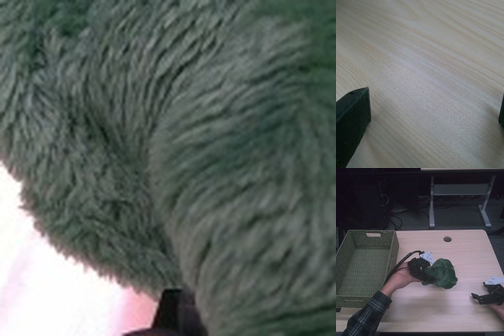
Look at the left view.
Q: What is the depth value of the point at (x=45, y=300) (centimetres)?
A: 22.3 cm.
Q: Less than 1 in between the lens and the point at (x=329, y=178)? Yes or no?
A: No.
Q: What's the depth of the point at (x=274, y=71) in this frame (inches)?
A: 2.6 in.
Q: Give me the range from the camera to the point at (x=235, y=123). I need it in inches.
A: 2.6 in.
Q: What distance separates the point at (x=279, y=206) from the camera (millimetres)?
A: 61 mm.
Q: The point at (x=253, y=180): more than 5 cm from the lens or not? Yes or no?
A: Yes.
